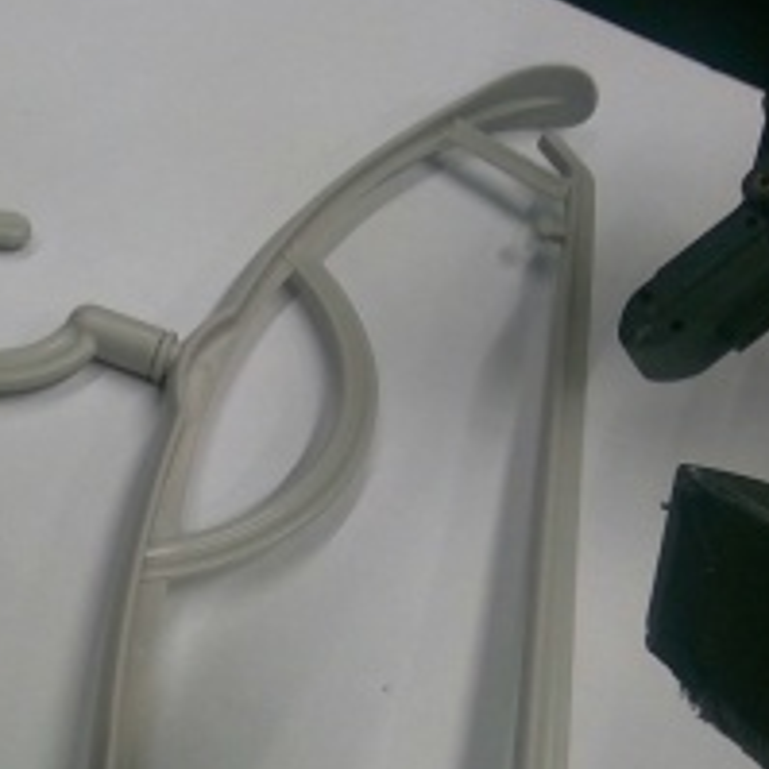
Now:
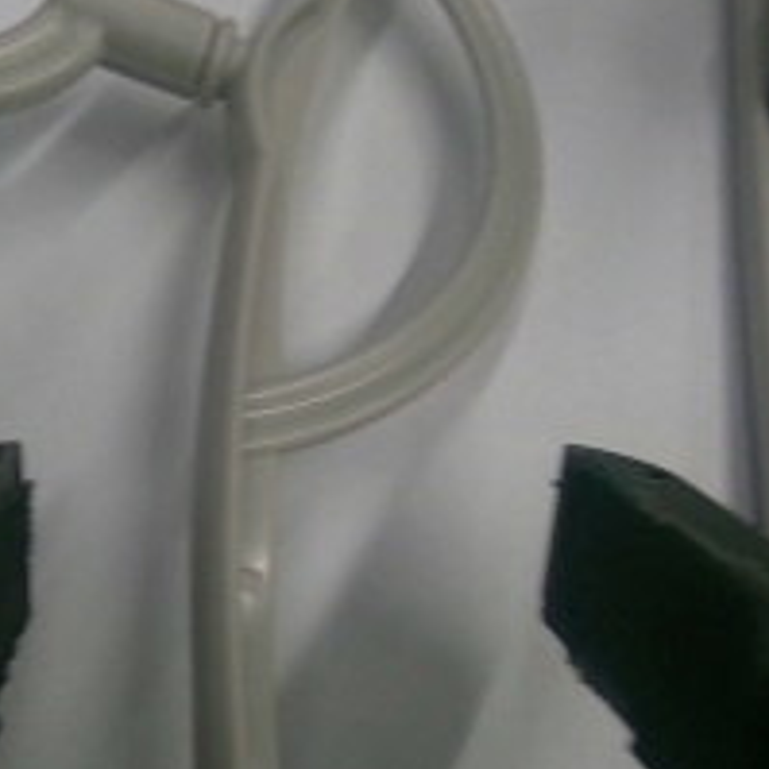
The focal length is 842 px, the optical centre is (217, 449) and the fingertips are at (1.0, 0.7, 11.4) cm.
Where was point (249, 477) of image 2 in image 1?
[142, 594]
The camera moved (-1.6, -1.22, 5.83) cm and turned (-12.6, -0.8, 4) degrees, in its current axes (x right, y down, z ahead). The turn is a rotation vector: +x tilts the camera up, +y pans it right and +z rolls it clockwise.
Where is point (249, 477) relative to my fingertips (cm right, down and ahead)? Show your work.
In image 1: (142, 594)
Lens distortion: small
With the camera's turn undone = (142, 594) rotated by (12.6, 0.8, -4) degrees = (159, 412)
Parallax in x = 159 - 249 = -90 px
Pixels from centre = 159 - 217 = -58 px
Depth = (focal length * move right - pixels from centre * move ahead) / parallax = (842 * (-1.6) - (-58) * 5.83) / (-90) = (-1347.2 - (-338.14)) / (-90) = -1009.06 / (-90) = 11.2 cm
Right of the camera = (x - centre x) * depth / focal length = (249 - 217) * 11.2 / 842 = 0.4 cm
Down from the camera = (y - centre y) * depth / focal length = (477 - 449) * 11.2 / 842 = 0.4 cm
Offset = (right, down, depth) - fingertips = (0.4, 0.4, 11.2) - (1.0, 0.7, 11.4) = (-0.6, -0.3, -0.2) cm
Would closing now pinch that exact spot? yes
